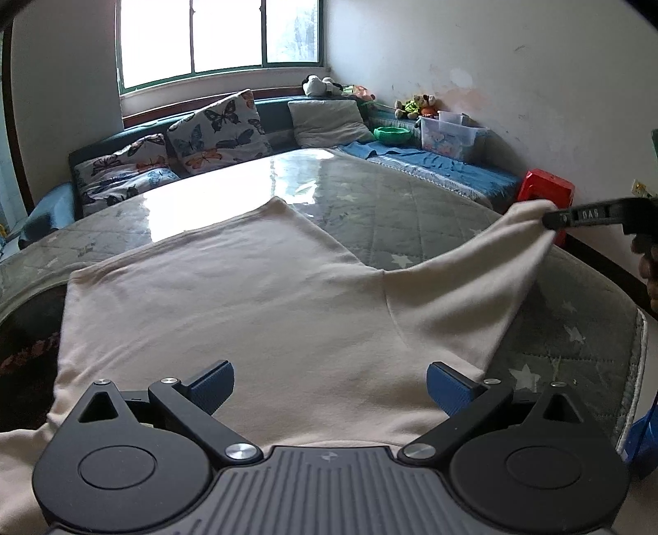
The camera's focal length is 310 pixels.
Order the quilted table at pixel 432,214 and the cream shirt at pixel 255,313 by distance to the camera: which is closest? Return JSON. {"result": "cream shirt"}
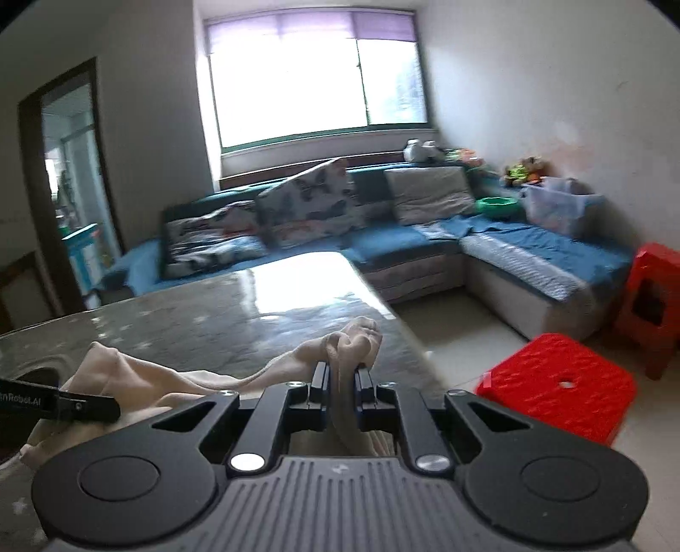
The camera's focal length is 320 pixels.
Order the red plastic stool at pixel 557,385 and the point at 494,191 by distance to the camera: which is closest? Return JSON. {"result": "red plastic stool at pixel 557,385"}
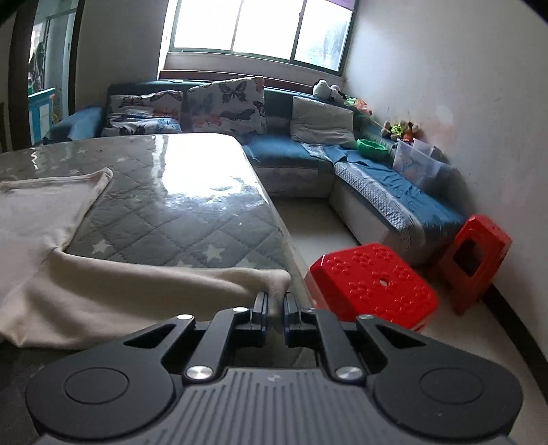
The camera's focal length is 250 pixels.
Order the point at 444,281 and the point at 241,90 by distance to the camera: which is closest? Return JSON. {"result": "point at 444,281"}
